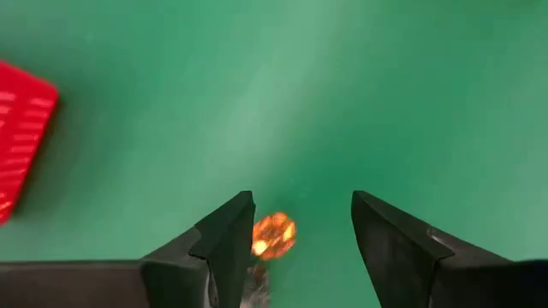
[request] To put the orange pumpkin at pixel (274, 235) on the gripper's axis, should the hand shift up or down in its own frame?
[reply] down
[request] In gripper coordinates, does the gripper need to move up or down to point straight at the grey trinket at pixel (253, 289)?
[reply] down
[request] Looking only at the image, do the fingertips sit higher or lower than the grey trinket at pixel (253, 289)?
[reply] higher
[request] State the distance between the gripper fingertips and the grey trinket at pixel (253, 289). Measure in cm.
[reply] 6.9 cm
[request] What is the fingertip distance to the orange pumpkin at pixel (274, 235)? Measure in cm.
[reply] 4.3 cm
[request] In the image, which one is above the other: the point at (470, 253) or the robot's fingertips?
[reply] the robot's fingertips
